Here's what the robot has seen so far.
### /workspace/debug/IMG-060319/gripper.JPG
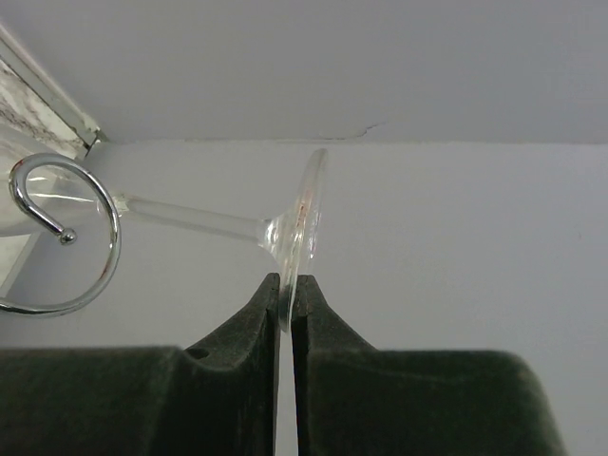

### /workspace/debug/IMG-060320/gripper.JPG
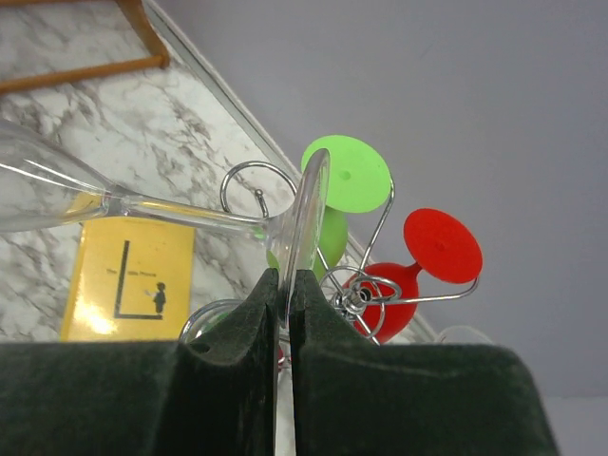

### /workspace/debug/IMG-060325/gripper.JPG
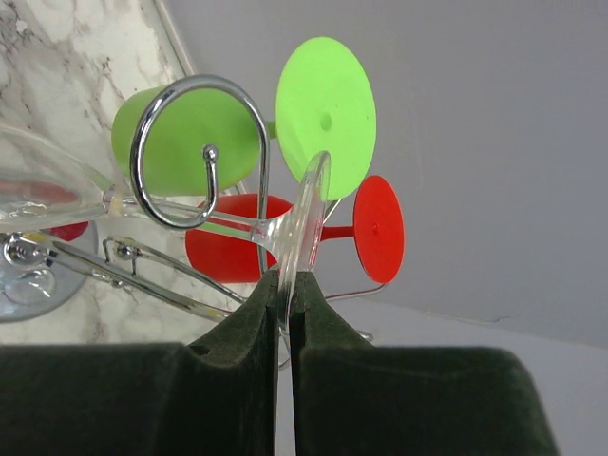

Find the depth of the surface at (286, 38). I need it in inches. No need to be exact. 17
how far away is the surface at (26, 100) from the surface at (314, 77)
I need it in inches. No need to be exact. 13
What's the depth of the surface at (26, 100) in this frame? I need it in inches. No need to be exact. 14
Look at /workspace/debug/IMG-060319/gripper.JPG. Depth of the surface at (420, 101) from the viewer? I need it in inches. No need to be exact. 17
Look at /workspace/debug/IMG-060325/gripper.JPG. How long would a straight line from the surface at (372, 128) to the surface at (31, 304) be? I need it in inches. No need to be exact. 14
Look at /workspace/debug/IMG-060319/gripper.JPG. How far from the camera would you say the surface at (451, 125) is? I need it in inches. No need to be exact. 18
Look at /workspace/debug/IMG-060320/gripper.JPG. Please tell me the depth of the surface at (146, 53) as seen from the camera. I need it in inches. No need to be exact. 27
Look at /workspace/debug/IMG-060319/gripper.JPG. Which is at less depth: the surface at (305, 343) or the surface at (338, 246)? surface at (305, 343)
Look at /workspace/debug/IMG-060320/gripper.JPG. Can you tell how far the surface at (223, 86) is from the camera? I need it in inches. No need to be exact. 29
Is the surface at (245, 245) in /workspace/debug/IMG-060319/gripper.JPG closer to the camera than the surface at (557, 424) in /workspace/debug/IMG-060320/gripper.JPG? yes
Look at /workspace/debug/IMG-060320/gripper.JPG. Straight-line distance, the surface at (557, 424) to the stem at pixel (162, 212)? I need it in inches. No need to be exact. 27
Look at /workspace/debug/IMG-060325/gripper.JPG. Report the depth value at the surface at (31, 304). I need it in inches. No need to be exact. 14
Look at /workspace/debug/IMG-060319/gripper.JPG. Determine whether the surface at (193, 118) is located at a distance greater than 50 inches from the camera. no
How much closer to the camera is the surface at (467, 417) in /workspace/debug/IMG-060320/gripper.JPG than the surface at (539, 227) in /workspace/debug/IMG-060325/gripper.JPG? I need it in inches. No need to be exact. 16
